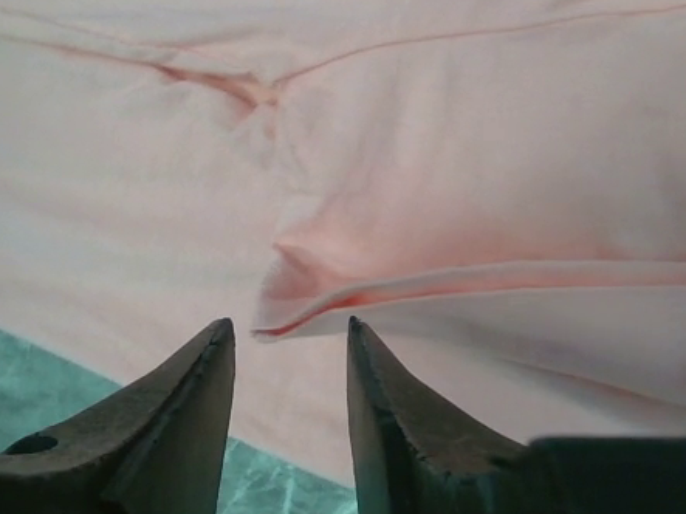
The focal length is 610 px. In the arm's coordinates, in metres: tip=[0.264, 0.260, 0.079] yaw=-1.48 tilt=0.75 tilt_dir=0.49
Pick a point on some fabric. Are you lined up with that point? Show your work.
Fabric: pixel (488, 121)
Where the gripper would land if lowered vertically: (353, 287)
Error right in the image ≈ 0.039 m
Error up in the image ≈ 0.053 m
Image right, in the arm's axes = (cos(yaw), sin(yaw)) = (cos(-1.48), sin(-1.48)) = (0.091, -0.996)
Image up, in the arm's axes = (-sin(yaw), cos(yaw)) = (0.996, 0.091)
Move = error right × image right + error up × image up = 0.039 × (0.091, -0.996) + 0.053 × (0.996, 0.091) = (0.056, -0.034) m
Target = tip + move = (0.264, 0.260) + (0.056, -0.034) = (0.320, 0.226) m
Length of the move = √(0.056² + (-0.034)²) = 0.066 m
Lined up (within 0.02 m)? 0.066 ≥ 0.02, so no
